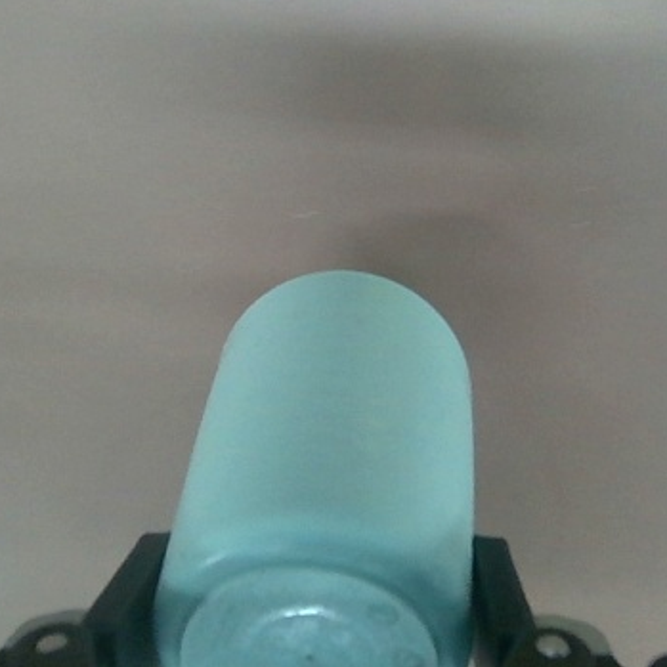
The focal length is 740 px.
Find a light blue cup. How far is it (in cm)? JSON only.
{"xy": [316, 591], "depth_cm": 12.4}
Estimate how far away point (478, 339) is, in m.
0.330
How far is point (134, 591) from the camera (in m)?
0.131
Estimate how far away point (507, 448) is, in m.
0.352
